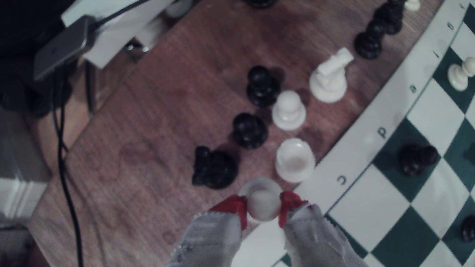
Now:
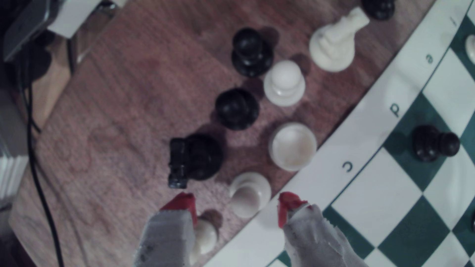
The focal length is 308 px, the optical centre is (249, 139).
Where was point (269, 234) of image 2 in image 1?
[274, 238]
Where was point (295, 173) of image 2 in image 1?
[297, 185]
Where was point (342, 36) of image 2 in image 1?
[331, 70]
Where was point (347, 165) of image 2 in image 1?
[341, 178]
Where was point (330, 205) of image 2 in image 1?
[327, 213]
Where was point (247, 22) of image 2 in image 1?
[259, 62]
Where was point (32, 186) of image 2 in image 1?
[59, 191]
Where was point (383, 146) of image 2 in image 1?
[372, 163]
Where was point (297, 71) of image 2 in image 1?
[298, 98]
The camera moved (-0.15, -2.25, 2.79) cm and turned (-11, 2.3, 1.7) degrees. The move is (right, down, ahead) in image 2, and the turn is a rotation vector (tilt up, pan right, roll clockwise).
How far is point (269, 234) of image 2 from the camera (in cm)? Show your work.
Same point in image 1: (274, 238)
Lens distortion: too large to triangulate
Estimated depth ≈ 13.8 cm
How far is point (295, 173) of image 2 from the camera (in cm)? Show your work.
Same point in image 1: (297, 185)
Lens distortion: small
Corrected for the turn = (297, 185) rotated by (11, -2.3, -1.7) degrees = (284, 124)
Disparity in y = 124 − 173 = -49 px
Pixels from centre = 124 − 139 = -15 px
Depth = (focal length × move down − pixels from centre × move ahead) ÷ disparity = (308 × (-2.25) − (-15) × 2.79) ÷ (-49) = (-693 − (-41.85)) ÷ (-49) = -651.15 ÷ (-49) = 13.3 cm
